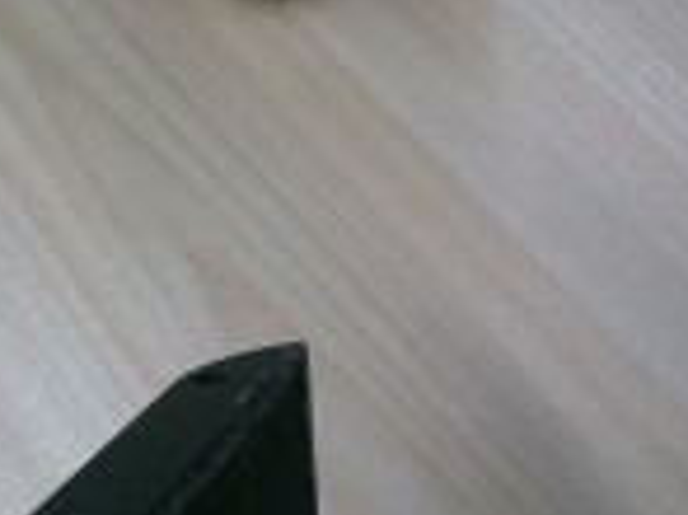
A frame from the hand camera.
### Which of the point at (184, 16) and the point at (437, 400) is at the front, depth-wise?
The point at (437, 400), it seems.

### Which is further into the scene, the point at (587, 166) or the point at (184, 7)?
The point at (184, 7) is the more distant one.

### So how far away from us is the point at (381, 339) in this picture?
The depth is 157 millimeters.

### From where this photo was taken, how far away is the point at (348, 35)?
About 180 millimeters from the camera.

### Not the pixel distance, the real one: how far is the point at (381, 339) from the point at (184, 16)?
About 71 millimeters.

